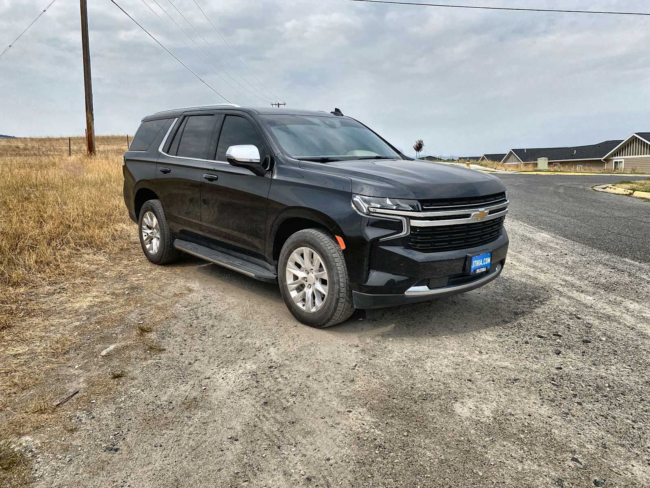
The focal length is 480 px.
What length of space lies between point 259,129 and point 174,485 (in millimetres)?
3381

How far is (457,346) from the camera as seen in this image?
3811 mm

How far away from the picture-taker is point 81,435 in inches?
107

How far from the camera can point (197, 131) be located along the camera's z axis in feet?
18.3

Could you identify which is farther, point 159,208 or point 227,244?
point 159,208

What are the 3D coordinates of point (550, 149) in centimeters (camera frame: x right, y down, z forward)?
(3627, -1524, 7775)

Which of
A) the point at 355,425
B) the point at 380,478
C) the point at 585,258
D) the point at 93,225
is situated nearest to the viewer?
the point at 380,478

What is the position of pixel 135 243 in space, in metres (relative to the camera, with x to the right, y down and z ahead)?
(-3.00, -0.01, 7.65)

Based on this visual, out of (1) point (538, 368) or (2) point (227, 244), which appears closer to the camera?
(1) point (538, 368)

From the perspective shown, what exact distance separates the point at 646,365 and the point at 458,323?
4.59ft

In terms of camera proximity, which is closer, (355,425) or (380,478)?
(380,478)

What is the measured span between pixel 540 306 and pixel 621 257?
2681 millimetres

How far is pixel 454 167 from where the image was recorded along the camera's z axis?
4.72 meters

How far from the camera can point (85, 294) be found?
5.17m

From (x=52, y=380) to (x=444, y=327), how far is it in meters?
3.05

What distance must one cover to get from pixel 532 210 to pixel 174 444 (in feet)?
36.0

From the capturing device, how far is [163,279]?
5.78 m

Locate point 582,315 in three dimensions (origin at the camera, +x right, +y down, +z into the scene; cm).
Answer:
(233, 64, 437)

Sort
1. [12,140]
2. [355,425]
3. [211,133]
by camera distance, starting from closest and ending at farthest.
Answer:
[355,425] → [211,133] → [12,140]

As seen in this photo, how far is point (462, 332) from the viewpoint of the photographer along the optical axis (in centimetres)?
408

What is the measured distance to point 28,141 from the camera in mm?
46125

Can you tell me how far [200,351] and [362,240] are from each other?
153 cm

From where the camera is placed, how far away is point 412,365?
3.51 m
